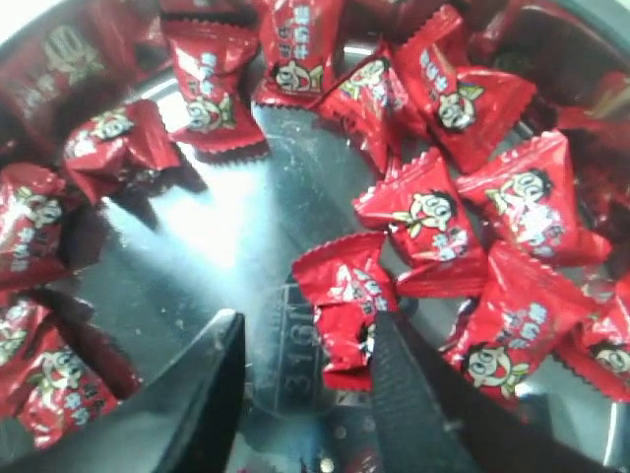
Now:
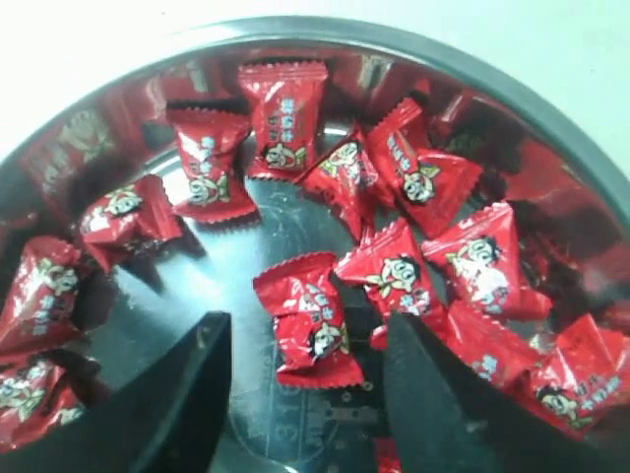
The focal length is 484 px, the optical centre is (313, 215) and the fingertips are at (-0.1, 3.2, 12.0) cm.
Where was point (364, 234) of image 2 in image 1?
[390, 165]
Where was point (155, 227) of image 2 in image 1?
[148, 155]
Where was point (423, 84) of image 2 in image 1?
out of view
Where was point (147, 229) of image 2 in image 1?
[139, 156]
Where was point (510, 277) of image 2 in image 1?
[564, 215]
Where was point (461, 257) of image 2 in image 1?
[504, 193]
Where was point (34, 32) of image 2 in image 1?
out of view
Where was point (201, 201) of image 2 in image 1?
[201, 127]
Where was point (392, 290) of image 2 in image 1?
[423, 228]
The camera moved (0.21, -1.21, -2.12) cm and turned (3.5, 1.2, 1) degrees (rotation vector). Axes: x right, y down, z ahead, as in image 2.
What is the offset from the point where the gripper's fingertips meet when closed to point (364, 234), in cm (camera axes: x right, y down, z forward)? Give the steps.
In image 1: (390, 165)
Lens distortion: small
Without the rotation = (390, 165) rotated by (-3.5, -1.2, -1) degrees = (379, 194)
Shift in y = 194 - 234 = -40 px
Pixels from centre = 194 - 215 = -21 px
Depth = (focal length * move down - pixels from centre * move ahead) / shift = (484 * (-1.21) - (-21) * (-2.12)) / (-40) = (-585.64 - 44.52) / (-40) = -630.16 / (-40) = 15.8 cm
Right of the camera = (x - centre x) * depth / focal length = (364 - 313) * 15.8 / 484 = 1.7 cm
Down from the camera = (y - centre y) * depth / focal length = (234 - 215) * 15.8 / 484 = 0.6 cm
From the fingertips = (right, down, depth) - fingertips = (1.7, 0.6, 15.8) - (-0.1, 3.2, 12.0) = (1.8, -2.6, 3.8) cm
Between the fingers? no
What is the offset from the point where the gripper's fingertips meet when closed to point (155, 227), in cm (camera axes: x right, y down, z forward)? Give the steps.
In image 1: (148, 155)
Lens distortion: small
Without the rotation = (148, 155) rotated by (-3.5, -1.2, -1) degrees = (137, 187)
Shift in y = 187 - 227 = -40 px
Pixels from centre = 187 - 215 = -28 px
Depth = (focal length * move down - pixels from centre * move ahead) / shift = (484 * (-1.21) - (-28) * (-2.12)) / (-40) = (-585.64 - 59.36) / (-40) = -645 / (-40) = 16.1 cm
Right of the camera = (x - centre x) * depth / focal length = (155 - 313) * 16.1 / 484 = -5.3 cm
Down from the camera = (y - centre y) * depth / focal length = (227 - 215) * 16.1 / 484 = 0.4 cm
From the fingertips = (right, down, depth) - fingertips = (-5.3, 0.4, 16.1) - (-0.1, 3.2, 12.0) = (-5.2, -2.8, 4.1) cm
Between the fingers? no
